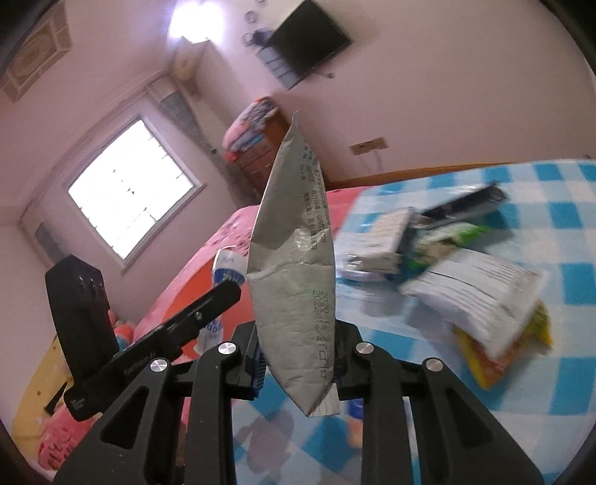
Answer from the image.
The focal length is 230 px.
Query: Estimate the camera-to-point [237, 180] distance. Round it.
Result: approx. 2.8 m
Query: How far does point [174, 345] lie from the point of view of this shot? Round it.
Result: approx. 0.1 m
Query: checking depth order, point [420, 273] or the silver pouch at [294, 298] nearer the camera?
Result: the silver pouch at [294, 298]
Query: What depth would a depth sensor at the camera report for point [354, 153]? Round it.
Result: approx. 1.8 m
